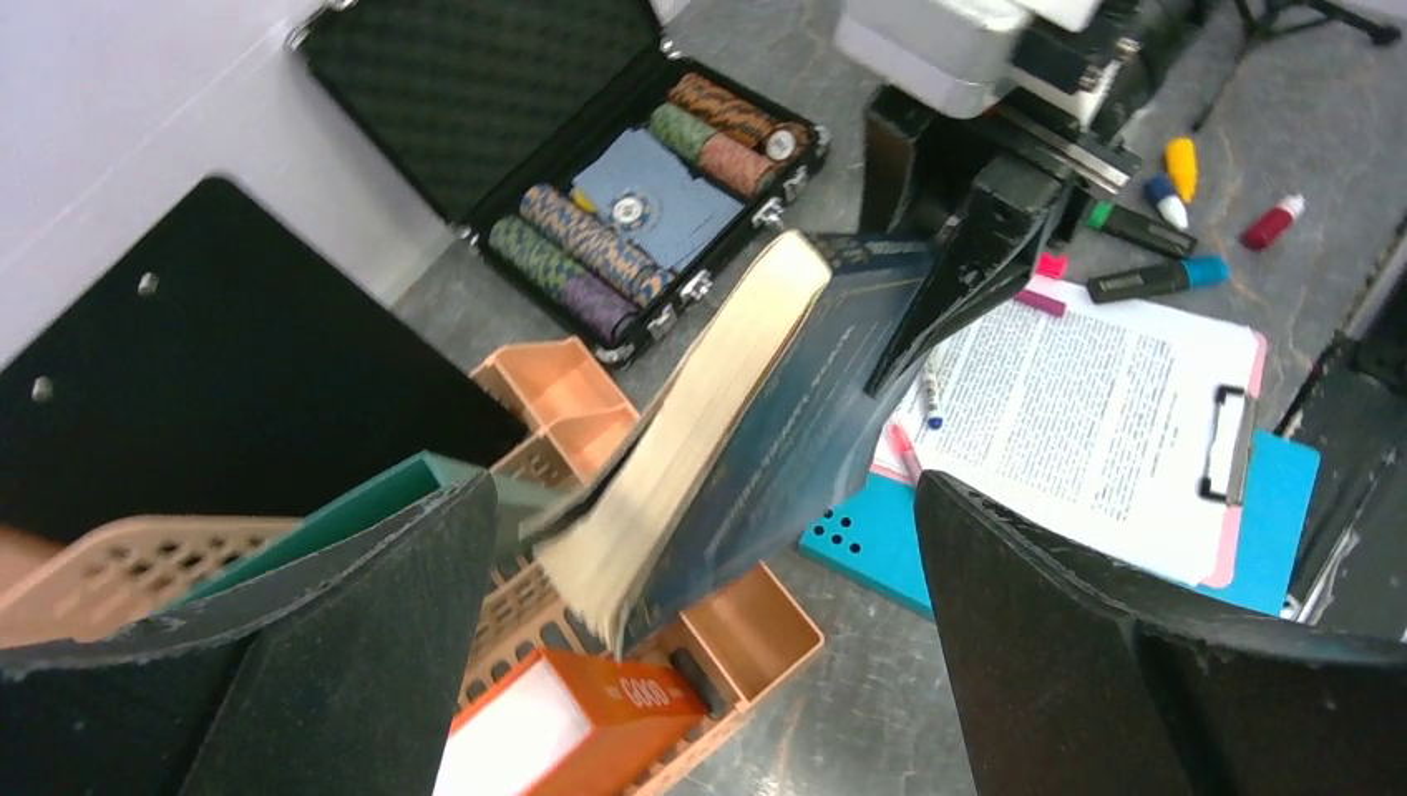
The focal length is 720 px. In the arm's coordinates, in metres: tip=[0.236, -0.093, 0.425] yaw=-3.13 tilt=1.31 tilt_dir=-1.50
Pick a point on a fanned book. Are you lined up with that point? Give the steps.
Fanned book: at (745, 451)
Where the gripper would land if lowered straight down: (820, 640)
Offset right in the image: about 0.000 m
Offset up in the image: about 0.027 m
Image right, in the arm's axes = (cos(yaw), sin(yaw)) = (cos(-3.13), sin(-3.13)) = (-1.000, -0.012)
Image up, in the arm's axes = (-sin(yaw), cos(yaw)) = (0.012, -1.000)
Move = offset right * image right + offset up * image up = 0.000 * (-1.000, -0.012) + 0.027 * (0.012, -1.000) = (0.000, -0.027) m
Goal = tip + move = (0.236, -0.093) + (0.000, -0.027) = (0.236, -0.120) m
Length of the move = sqrt(0.000^2 + (-0.027)^2) = 0.027 m
Lined up (within 0.02 m)? 0.027 >= 0.02, so no
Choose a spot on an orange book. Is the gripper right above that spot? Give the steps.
Orange book: at (583, 717)
Where the gripper would land if lowered straight down: (820, 640)
Offset right in the image: about -0.080 m
Offset up in the image: about -0.044 m
Image right, in the arm's axes = (cos(yaw), sin(yaw)) = (cos(-3.13), sin(-3.13)) = (-1.000, -0.012)
Image up, in the arm's axes = (-sin(yaw), cos(yaw)) = (0.012, -1.000)
Move = offset right * image right + offset up * image up = -0.080 * (-1.000, -0.012) + (-0.044) * (0.012, -1.000) = (0.079, 0.045) m
Goal = tip + move = (0.236, -0.093) + (0.079, 0.045) = (0.315, -0.048) m
Length of the move = sqrt(0.079^2 + 0.045^2) = 0.091 m
Lined up (within 0.02 m)? 0.091 >= 0.02, so no
